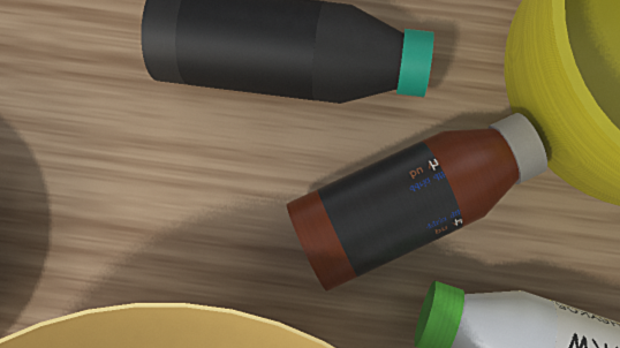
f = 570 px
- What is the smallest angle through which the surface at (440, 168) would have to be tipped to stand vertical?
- 76 deg.
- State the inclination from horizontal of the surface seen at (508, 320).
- 35 deg.
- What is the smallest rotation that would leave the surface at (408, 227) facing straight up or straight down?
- 32 deg.
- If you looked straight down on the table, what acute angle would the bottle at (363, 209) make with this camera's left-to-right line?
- 25 deg.
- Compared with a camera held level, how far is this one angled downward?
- 81 deg.
